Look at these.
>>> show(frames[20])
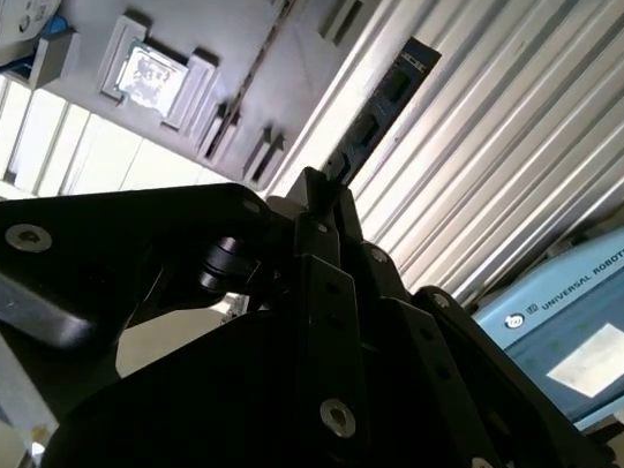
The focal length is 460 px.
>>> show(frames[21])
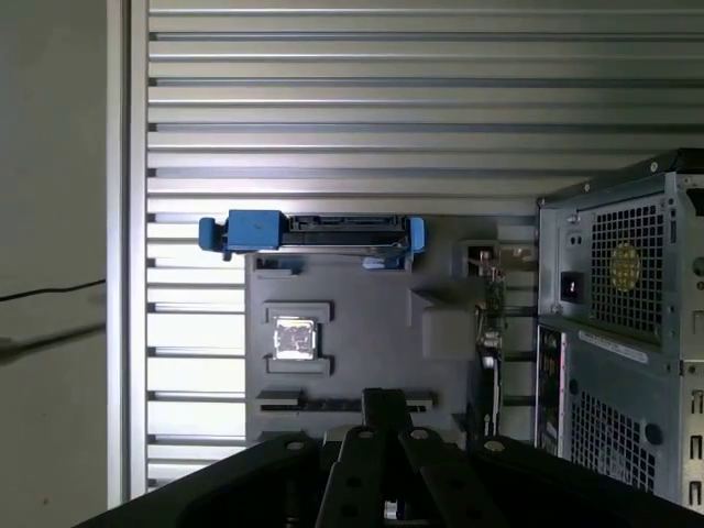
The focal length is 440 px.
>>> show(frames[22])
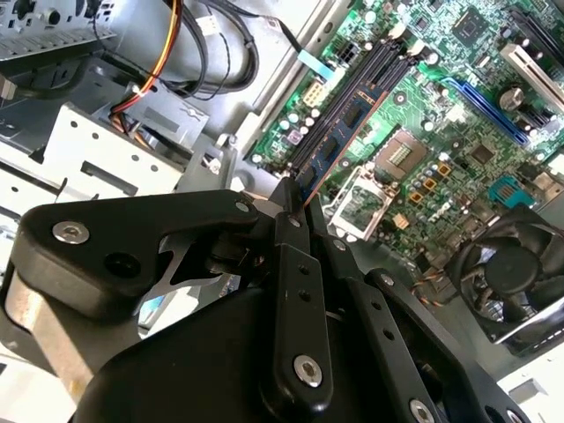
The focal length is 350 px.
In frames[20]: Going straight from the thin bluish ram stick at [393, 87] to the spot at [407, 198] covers 23.9 cm.
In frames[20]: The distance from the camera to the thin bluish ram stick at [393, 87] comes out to 13.4 cm.
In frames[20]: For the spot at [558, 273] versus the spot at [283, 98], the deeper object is the spot at [558, 273].
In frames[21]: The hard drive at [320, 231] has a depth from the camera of 22.5 cm.
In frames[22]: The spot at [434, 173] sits 34.4 cm from the camera.
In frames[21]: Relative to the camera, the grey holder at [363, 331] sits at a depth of 37.1 cm.
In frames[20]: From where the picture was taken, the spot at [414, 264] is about 40.2 cm away.
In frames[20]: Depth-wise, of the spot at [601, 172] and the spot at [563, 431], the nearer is the spot at [563, 431].
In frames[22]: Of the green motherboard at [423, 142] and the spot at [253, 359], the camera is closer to the spot at [253, 359].
